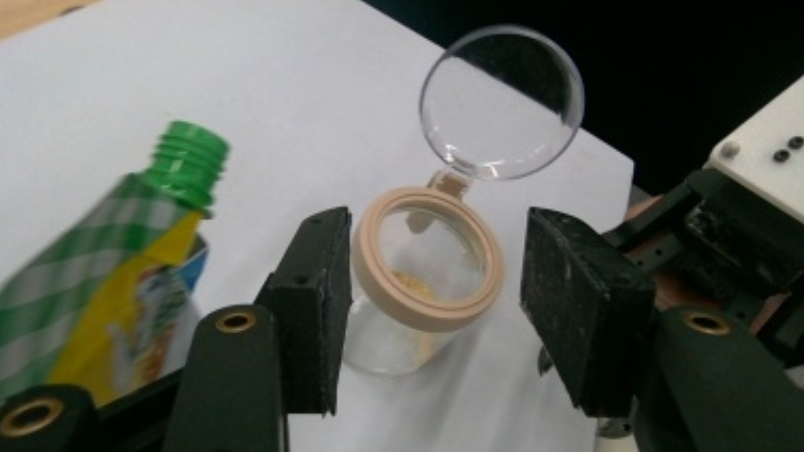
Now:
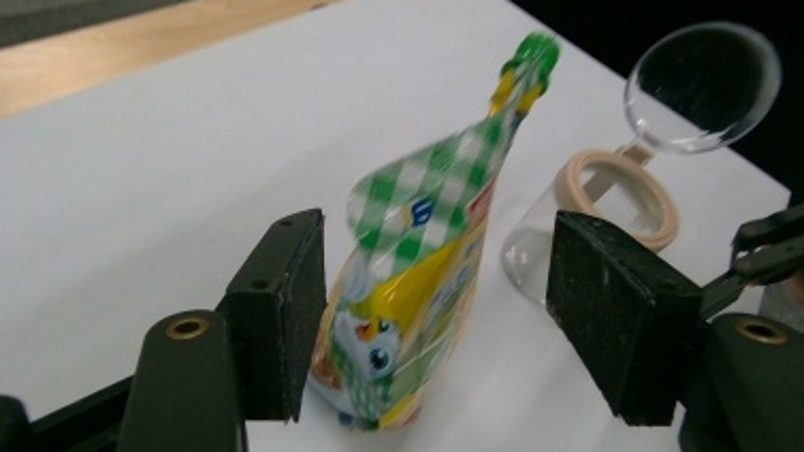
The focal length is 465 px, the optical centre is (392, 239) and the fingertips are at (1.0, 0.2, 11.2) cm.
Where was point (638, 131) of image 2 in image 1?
[447, 159]
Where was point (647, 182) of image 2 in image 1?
[467, 218]
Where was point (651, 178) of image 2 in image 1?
[471, 212]
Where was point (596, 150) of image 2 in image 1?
[405, 188]
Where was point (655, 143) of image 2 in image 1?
[470, 169]
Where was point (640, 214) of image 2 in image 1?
[467, 253]
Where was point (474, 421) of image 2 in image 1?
out of view
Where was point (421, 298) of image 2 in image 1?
out of view
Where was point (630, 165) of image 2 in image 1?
[446, 200]
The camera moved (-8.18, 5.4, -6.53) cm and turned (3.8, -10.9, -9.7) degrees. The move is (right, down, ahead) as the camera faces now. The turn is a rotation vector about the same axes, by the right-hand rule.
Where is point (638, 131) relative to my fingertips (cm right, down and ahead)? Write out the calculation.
Match in image 1: (447, 159)
Lens distortion: small
Without the rotation = (447, 159) rotated by (-3.8, 10.9, 9.7) degrees = (549, 206)
Disparity in x = 549 − 638 = -89 px
Pixels from centre = 549 − 392 = 157 px
Depth = (focal length × move right − pixels from centre × move ahead) / disparity = (465 × (-8.18) − 157 × (-6.53)) / (-89) = (-3803.7 − (-1025.21)) / (-89) = -2778.49 / (-89) = 31.2 cm
Right of the camera ≈ 16.7 cm
Down from the camera ≈ -7.3 cm
From the fingertips = (right, down, depth) − fingertips = (16.7, -7.3, 31.2) − (1.0, 0.2, 11.2) = (15.7, -7.5, 20.0) cm
Between the fingers? no
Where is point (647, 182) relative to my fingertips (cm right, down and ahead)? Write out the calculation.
Match in image 1: (467, 218)
Lens distortion: small
Without the rotation = (467, 218) rotated by (-3.8, 10.9, 9.7) degrees = (561, 270)
Disparity in y = 270 − 182 = 88 px
Pixels from centre = 270 − 239 = 31 px
Depth = (focal length × move down − pixels from centre × move ahead) / disparity = (465 × 5.4 − 31 × (-6.53)) / 88 = (2511 − (-202.43)) / 88 = 2713.43 / 88 = 30.8 cm
Right of the camera = (x − centre x) × depth / focal length = (647 − 392) × 30.8 / 465 = 16.9 cm
Down from the camera = (y − centre y) × depth / focal length = (182 − 239) × 30.8 / 465 = -3.8 cm
From the fingertips = (right, down, depth) − fingertips = (16.9, -3.8, 30.8) − (1.0, 0.2, 11.2) = (15.9, -4.0, 19.6) cm
Between the fingers? no
